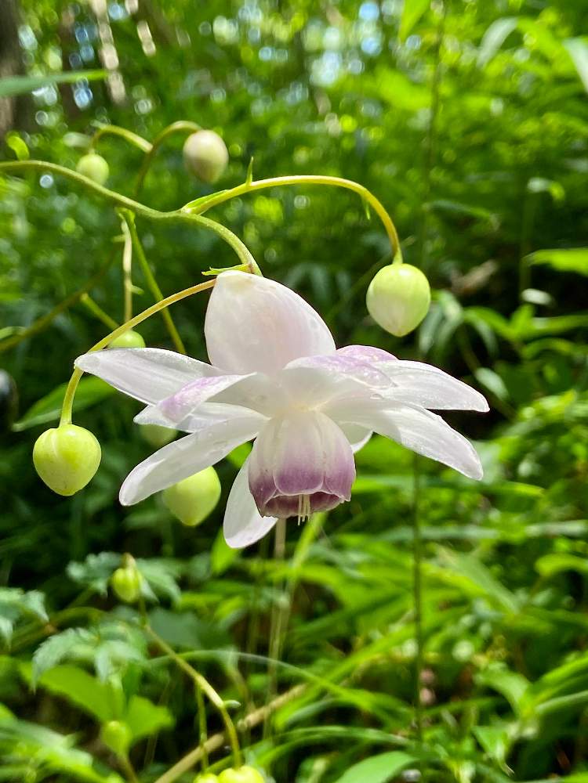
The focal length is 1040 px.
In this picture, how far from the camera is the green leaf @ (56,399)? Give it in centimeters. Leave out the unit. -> 12.7
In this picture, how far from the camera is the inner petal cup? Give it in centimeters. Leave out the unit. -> 9.8
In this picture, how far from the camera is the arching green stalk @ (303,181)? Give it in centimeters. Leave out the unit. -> 9.9
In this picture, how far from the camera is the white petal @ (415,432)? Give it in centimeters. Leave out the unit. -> 10.0
